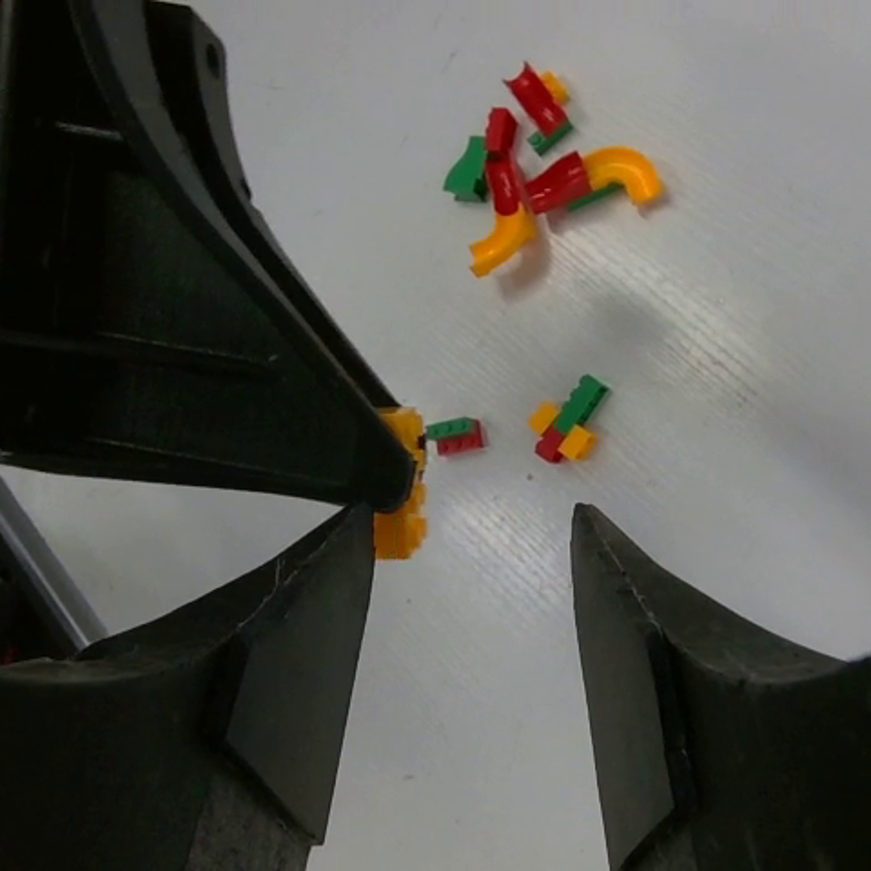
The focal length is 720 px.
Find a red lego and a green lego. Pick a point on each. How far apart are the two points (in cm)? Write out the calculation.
Red lego: at (563, 182), depth ≈ 35.8 cm
Green lego: at (592, 391), depth ≈ 35.2 cm
Gap in the image plane ≈ 10.6 cm
Depth gap = 35.8 - 35.2 = 0.6 cm
Total distance = sqrt(gap in the image plane^2 + depth gap^2) = sqrt(10.6^2 + 0.6^2) = 10.6 cm
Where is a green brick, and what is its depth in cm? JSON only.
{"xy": [454, 427], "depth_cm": 37.6}
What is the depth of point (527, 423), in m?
0.38
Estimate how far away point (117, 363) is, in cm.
14.3
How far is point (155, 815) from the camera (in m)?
0.06
